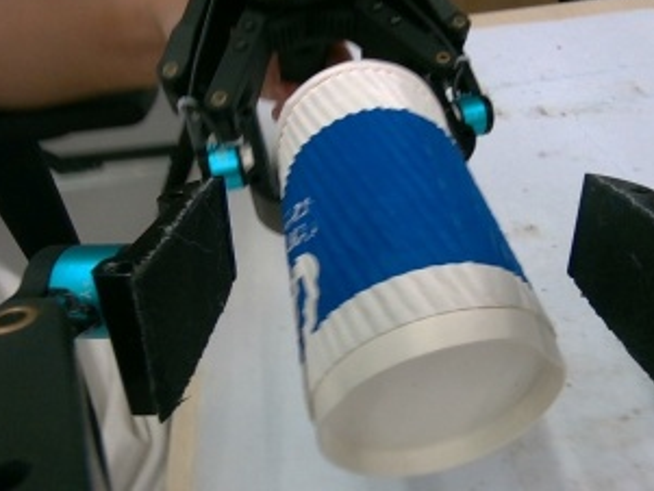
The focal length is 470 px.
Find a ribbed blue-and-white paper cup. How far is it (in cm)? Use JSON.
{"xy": [433, 366], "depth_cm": 8.7}
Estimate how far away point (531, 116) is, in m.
0.403
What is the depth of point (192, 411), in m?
0.233
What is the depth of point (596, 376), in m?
0.232
